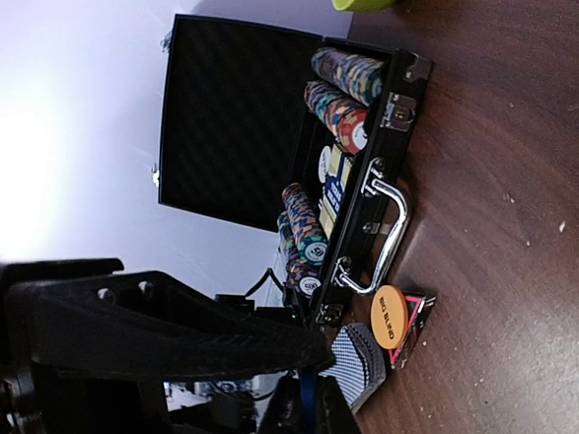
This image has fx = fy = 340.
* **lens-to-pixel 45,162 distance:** 49.4 cm
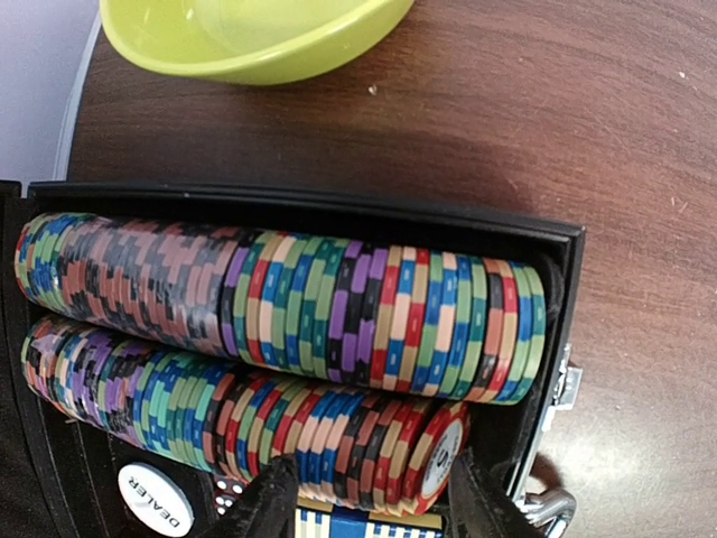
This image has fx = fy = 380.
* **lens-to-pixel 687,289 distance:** 11.3 cm
